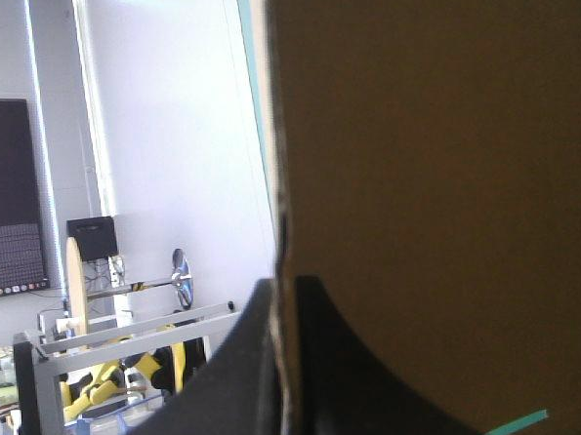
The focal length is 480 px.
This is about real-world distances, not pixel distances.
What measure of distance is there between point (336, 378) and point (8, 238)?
3.757m

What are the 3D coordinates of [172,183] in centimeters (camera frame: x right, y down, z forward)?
(-67.4, -19.3, 274.1)

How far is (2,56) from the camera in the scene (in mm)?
3352

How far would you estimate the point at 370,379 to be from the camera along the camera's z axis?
0.076 meters

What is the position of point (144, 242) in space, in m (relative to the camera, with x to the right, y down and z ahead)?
(-0.982, 0.166, 3.254)

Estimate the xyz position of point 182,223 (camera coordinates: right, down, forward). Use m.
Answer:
(-0.606, 0.035, 2.703)

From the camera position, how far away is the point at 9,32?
3380 millimetres

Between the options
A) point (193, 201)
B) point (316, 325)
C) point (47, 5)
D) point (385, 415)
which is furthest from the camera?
point (47, 5)

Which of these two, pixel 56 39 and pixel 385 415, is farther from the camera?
pixel 56 39

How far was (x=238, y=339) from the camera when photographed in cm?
8.8

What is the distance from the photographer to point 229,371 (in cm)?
7.8

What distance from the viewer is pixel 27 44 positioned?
11.270ft

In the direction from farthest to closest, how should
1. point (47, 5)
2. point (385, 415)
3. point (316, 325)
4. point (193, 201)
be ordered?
point (47, 5) > point (193, 201) > point (316, 325) > point (385, 415)

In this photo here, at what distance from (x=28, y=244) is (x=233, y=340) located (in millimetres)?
3738

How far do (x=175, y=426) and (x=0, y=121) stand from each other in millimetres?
3885

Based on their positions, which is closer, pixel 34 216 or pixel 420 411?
pixel 420 411

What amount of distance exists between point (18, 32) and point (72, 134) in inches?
31.70

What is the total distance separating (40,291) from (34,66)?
5.270 ft

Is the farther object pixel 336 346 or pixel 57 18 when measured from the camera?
pixel 57 18

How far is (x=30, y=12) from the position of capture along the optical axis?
3.448m

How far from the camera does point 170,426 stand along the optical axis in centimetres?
6.3

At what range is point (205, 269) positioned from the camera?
2.523 metres
